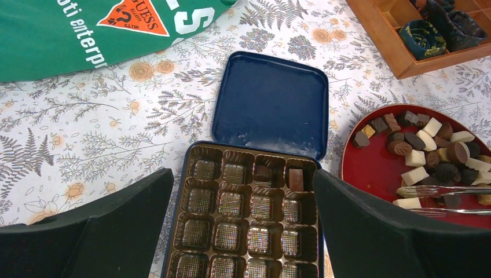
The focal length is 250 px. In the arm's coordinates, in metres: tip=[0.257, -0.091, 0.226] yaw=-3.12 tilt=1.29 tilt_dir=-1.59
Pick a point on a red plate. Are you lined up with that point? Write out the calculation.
Red plate: at (372, 168)
Going straight down, the gripper lands at: (225, 215)
Error right in the image ≈ 0.240 m
Error up in the image ≈ 0.082 m
Image right, in the arm's axes = (cos(yaw), sin(yaw)) = (cos(-3.12), sin(-3.12)) = (-1.000, -0.022)
Image up, in the arm's axes = (-sin(yaw), cos(yaw)) = (0.022, -1.000)
Move = error right × image right + error up × image up = 0.240 × (-1.000, -0.022) + 0.082 × (0.022, -1.000) = (-0.238, -0.087) m
Target = tip + move = (0.257, -0.091) + (-0.238, -0.087) = (0.019, -0.178) m
Length of the move = √((-0.238)² + (-0.087)²) = 0.253 m
Lined up (within 0.02 m)? 0.253 ≥ 0.02, so no
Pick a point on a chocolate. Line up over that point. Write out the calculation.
Chocolate: at (413, 140)
Going straight down, the gripper lands at: (225, 215)
Error right in the image ≈ 0.313 m
Error up in the image ≈ 0.127 m
Image right, in the arm's axes = (cos(yaw), sin(yaw)) = (cos(-3.12), sin(-3.12)) = (-1.000, -0.022)
Image up, in the arm's axes = (-sin(yaw), cos(yaw)) = (0.022, -1.000)
Move = error right × image right + error up × image up = 0.313 × (-1.000, -0.022) + 0.127 × (0.022, -1.000) = (-0.310, -0.134) m
Target = tip + move = (0.257, -0.091) + (-0.310, -0.134) = (-0.053, -0.225) m
Length of the move = √((-0.310)² + (-0.134)²) = 0.338 m
Lined up already (within 0.02 m)? 0.338 ≥ 0.02, so no
